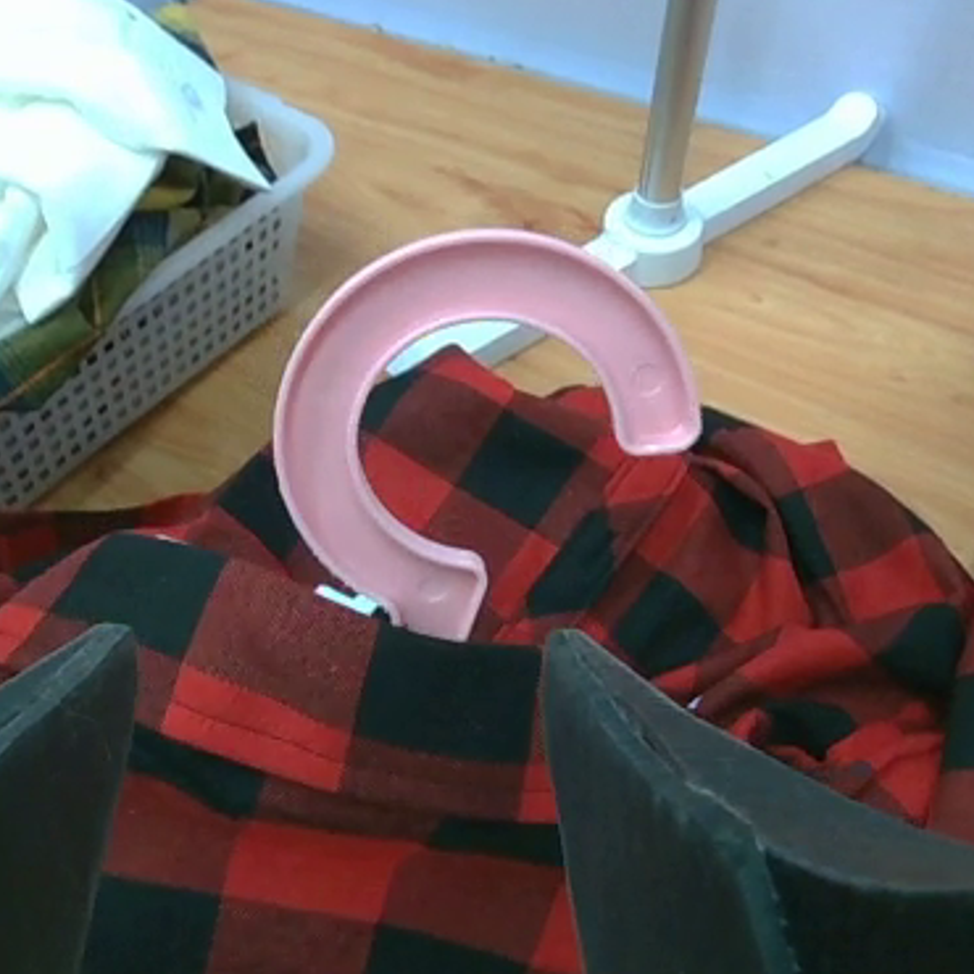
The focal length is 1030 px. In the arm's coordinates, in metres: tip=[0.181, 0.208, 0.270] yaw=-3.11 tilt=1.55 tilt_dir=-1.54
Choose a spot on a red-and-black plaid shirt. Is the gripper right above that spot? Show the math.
Red-and-black plaid shirt: pixel (338, 930)
Going straight down, the gripper lands at: (400, 927)
Gap right in the picture ~ -0.015 m
Gap up in the picture ~ -0.001 m
Picture right, in the arm's axes = (cos(yaw), sin(yaw)) = (cos(-3.11), sin(-3.11)) = (-1.000, -0.032)
Picture up, in the arm's axes = (-sin(yaw), cos(yaw)) = (0.032, -1.000)
Move = gap right * picture right + gap up * picture up = -0.015 * (-1.000, -0.032) + (-0.001) * (0.032, -1.000) = (0.015, 0.001) m
Target = tip + move = (0.181, 0.208) + (0.015, 0.001) = (0.196, 0.209) m
Distance to move = sqrt(0.015**2 + 0.001**2) = 0.015 m
Lined up (within 0.02 m)? 0.015 < 0.02, so yes
